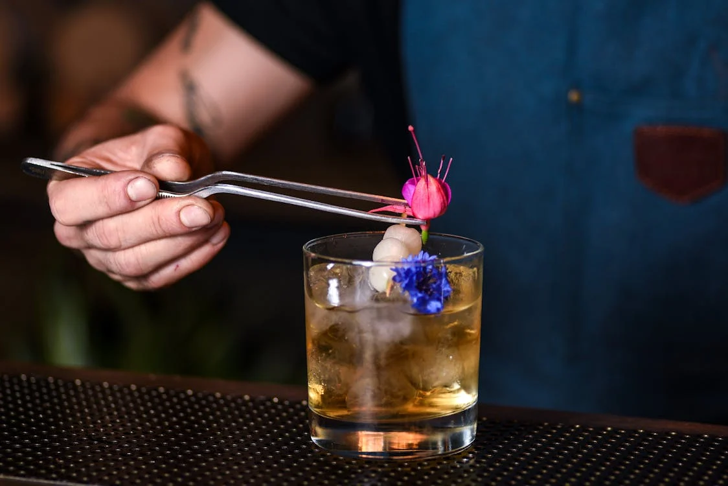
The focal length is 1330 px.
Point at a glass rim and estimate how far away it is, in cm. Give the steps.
Position in the image: (374, 263)
Edge pixels: (302, 248), (482, 251)
Size in pixels = sqrt((482 - 302)^2 + (251 - 248)^2) = 180 px
Physical size ≈ 8.1 cm
Distance from the camera = focal length * physical size / size in pixels = 1330 * 8.1 / 180 = 59.9 cm
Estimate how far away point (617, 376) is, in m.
0.94
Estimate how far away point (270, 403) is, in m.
0.67
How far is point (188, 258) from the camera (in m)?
0.71
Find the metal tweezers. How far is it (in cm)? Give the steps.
Position in the image: (225, 186)
Edge pixels: (21, 163), (423, 221)
Size in pixels = sqrt((423 - 21)^2 + (221 - 163)^2) = 406 px
Physical size ≈ 20.0 cm
Distance from the camera = focal length * physical size / size in pixels = 1330 * 20.0 / 406 = 65.5 cm
